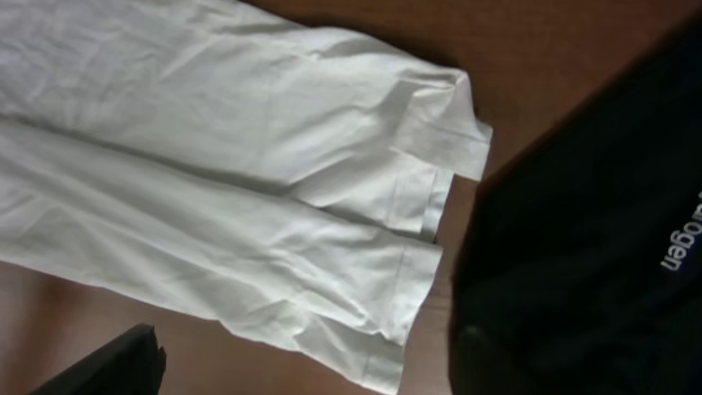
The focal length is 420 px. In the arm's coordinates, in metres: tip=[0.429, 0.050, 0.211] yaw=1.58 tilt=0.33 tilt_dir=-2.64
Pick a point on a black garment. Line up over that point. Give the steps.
Black garment: pixel (588, 337)
Going straight down, the gripper lands at: (355, 200)
Error right in the image ≈ 0.157 m
Error up in the image ≈ -0.084 m
Image right, in the arm's axes = (cos(yaw), sin(yaw)) = (cos(1.58), sin(1.58)) = (-0.009, 1.000)
Image up, in the arm's axes = (-sin(yaw), cos(yaw)) = (-1.000, -0.009)
Move = error right * image right + error up * image up = 0.157 * (-0.009, 1.000) + (-0.084) * (-1.000, -0.009) = (0.083, 0.158) m
New position = tip + move = (0.429, 0.050) + (0.083, 0.158) = (0.512, 0.208) m
Distance to move = sqrt(0.083^2 + 0.158^2) = 0.178 m
Lined up to begin with (within 0.02 m)? 0.178 >= 0.02, so no
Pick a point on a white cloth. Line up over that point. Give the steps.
White cloth: pixel (182, 150)
Going straight down, the gripper lands at: (355, 200)
Error right in the image ≈ -0.135 m
Error up in the image ≈ 0.035 m
Image right, in the arm's axes = (cos(yaw), sin(yaw)) = (cos(1.58), sin(1.58)) = (-0.009, 1.000)
Image up, in the arm's axes = (-sin(yaw), cos(yaw)) = (-1.000, -0.009)
Move = error right * image right + error up * image up = -0.135 * (-0.009, 1.000) + 0.035 * (-1.000, -0.009) = (-0.034, -0.135) m
New position = tip + move = (0.429, 0.050) + (-0.034, -0.135) = (0.395, -0.085) m
Distance to move = sqrt((-0.034)^2 + (-0.135)^2) = 0.139 m
Lined up to begin with (within 0.02 m)? 0.139 >= 0.02, so no
